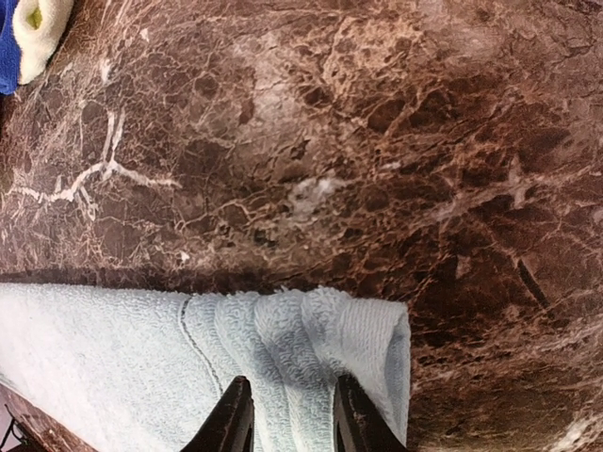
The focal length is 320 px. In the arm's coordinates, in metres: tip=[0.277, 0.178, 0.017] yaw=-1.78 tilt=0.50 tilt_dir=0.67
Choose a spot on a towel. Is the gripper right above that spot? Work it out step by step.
Towel: at (130, 367)
Spot straight below the gripper: (300, 382)
Gap right in the image ≈ -0.093 m
Gap up in the image ≈ -0.025 m, ignoring height (the point only appears above the landing spot because of the viewpoint)
Image right, in the arm's axes = (cos(yaw), sin(yaw)) = (cos(-1.78), sin(-1.78)) = (-0.208, -0.978)
Image up, in the arm's axes = (-sin(yaw), cos(yaw)) = (0.978, -0.208)
Move = gap right × image right + gap up × image up = -0.093 × (-0.208, -0.978) + (-0.025) × (0.978, -0.208) = (-0.005, 0.096) m
New position = tip + move = (0.277, 0.178) + (-0.005, 0.096) = (0.272, 0.274) m
Length of the move = √((-0.005)² + 0.096²) = 0.096 m
Lined up (within 0.02 m)? 0.096 ≥ 0.02, so no
